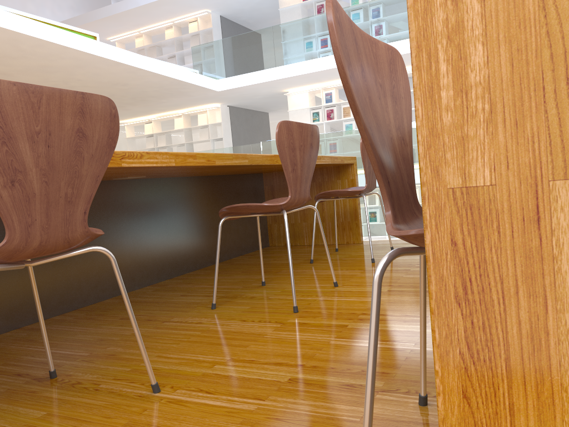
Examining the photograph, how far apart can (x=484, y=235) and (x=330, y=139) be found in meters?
3.36

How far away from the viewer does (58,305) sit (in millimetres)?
2075

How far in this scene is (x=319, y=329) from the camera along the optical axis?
5.07 feet

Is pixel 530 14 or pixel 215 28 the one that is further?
pixel 215 28

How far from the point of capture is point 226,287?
2.35 meters

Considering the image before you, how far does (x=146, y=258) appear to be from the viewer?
2562mm

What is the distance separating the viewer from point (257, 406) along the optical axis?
1.05m

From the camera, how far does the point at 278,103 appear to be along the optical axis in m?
11.5

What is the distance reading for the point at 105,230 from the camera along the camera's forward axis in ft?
7.63

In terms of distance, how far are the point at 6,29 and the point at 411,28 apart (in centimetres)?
707

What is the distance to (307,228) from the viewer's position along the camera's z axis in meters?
3.59

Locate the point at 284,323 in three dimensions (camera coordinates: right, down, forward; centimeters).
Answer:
(0, 37, 164)

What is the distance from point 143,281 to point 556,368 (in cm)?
245

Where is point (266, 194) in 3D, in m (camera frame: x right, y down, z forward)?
(-0.14, -0.14, 3.71)

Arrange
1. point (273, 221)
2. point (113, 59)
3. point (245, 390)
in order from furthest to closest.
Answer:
1. point (113, 59)
2. point (273, 221)
3. point (245, 390)

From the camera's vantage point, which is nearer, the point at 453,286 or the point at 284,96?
the point at 453,286

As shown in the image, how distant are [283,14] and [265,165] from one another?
27.9ft

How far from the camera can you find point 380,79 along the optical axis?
795mm

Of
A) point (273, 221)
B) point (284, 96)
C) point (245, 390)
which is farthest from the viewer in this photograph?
point (284, 96)

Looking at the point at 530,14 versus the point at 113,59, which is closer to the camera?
the point at 530,14

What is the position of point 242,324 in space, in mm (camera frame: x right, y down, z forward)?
(-143, 378, 1682)

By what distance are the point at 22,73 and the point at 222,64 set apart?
3464 mm

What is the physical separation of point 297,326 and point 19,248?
0.92m
